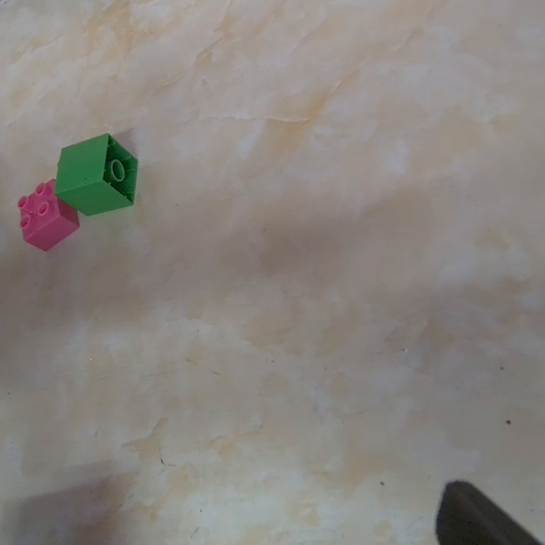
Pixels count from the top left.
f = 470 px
I'm about to grab the loose green brick at (95, 175). How wide is it? Round it. -> 5 centimeters
Tell me the distance between the loose green brick at (95, 175) and the pink brick at (49, 213). Round it. -> 5 centimeters
Estimate the camera's range to the loose green brick at (95, 175). Round it. -> 28 centimeters
